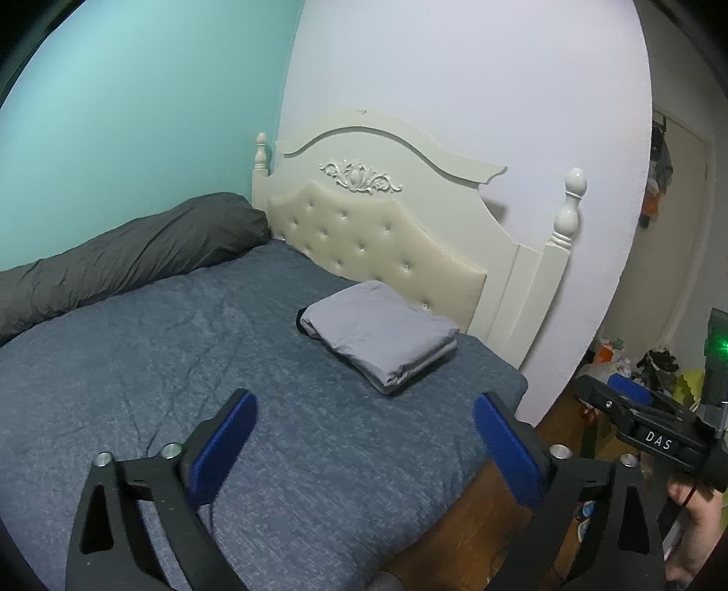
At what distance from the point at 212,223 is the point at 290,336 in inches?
25.29

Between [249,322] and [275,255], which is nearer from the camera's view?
[249,322]

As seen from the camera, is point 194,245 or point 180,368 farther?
point 194,245

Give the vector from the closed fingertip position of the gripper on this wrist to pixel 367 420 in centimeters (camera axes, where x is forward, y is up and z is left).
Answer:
(40.1, -18.2, -0.7)

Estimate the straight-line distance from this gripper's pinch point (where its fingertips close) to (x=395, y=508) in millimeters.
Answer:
382

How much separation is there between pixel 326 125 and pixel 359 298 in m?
0.714

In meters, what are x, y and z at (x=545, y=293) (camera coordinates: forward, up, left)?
(0.626, 0.045, -0.473)

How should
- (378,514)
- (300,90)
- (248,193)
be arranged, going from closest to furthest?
(378,514), (300,90), (248,193)

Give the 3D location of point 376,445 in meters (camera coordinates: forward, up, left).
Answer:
(0.482, -0.250, -0.024)

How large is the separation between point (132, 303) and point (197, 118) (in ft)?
2.645

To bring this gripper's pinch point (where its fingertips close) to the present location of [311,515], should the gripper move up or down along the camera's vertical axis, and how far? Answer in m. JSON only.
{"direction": "down", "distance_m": 0.286}

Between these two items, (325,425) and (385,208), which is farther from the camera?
(385,208)

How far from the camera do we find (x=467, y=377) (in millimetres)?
662

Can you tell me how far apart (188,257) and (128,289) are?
0.281 m

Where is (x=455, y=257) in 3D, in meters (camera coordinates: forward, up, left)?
(0.777, 0.154, -0.265)

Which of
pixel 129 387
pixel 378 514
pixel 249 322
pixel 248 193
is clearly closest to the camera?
pixel 378 514

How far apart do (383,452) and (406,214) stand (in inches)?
26.98

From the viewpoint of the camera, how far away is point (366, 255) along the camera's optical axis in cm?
100.0

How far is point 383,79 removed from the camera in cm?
73.8

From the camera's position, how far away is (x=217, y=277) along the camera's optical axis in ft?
3.149

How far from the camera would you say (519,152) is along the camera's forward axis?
23.18 inches

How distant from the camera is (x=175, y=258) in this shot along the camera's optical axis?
0.901m

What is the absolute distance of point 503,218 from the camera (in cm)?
68.9

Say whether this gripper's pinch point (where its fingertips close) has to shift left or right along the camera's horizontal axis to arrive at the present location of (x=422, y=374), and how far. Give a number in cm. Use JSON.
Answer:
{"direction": "right", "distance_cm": 14.1}

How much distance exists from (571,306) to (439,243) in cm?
43.0

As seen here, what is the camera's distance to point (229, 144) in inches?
39.93

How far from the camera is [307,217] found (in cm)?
110.3
